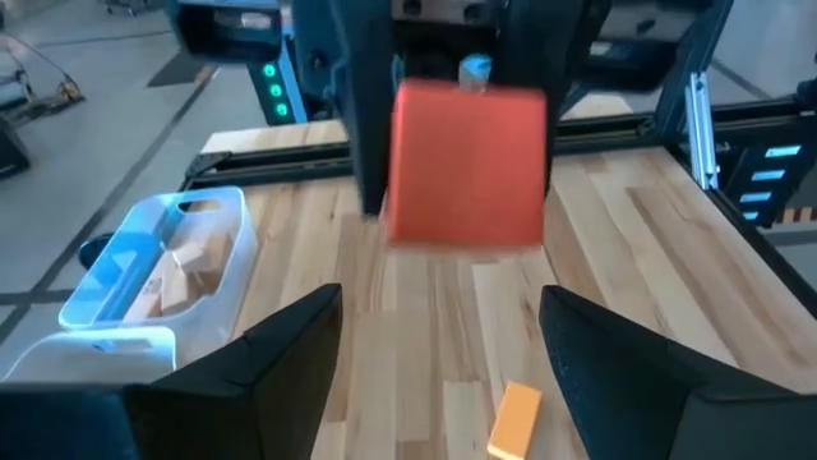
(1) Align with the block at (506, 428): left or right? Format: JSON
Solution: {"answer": "right"}
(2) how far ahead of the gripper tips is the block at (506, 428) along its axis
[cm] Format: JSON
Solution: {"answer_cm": 16.3}
